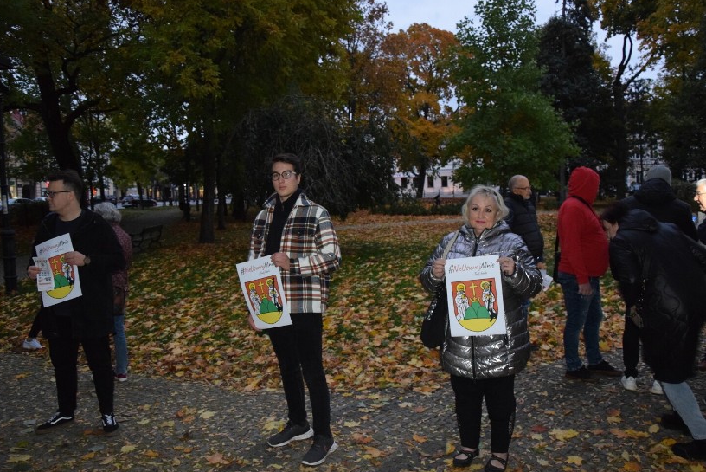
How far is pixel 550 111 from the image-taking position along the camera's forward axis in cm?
2053

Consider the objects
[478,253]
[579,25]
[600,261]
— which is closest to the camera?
[478,253]

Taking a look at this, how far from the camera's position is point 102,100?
72.3 ft

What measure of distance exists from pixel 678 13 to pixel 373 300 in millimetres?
28752

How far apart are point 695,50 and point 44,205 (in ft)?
119

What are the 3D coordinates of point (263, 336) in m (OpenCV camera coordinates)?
(-1.27, 1.42, 8.19)

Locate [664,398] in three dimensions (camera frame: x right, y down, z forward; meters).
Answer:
(2.67, 1.39, 4.94)

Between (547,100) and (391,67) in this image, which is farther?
(391,67)

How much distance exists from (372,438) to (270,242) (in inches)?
69.3

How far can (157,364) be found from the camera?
292 inches

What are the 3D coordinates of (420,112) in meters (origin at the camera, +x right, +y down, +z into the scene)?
(5.27, -9.72, 45.41)

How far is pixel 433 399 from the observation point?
17.5 feet

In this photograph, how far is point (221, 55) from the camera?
17878 mm

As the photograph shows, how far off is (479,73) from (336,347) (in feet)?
52.1

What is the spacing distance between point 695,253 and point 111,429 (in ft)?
15.5

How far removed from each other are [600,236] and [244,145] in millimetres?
10249

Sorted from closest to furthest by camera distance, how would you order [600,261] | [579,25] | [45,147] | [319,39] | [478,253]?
[478,253] < [600,261] < [319,39] < [45,147] < [579,25]

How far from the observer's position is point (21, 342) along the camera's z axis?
8734 mm

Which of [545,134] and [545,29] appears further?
[545,29]

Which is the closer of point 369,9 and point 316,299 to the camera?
point 316,299

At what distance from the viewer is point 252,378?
6458 millimetres

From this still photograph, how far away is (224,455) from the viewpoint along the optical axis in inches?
173

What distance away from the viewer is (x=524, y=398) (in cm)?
515
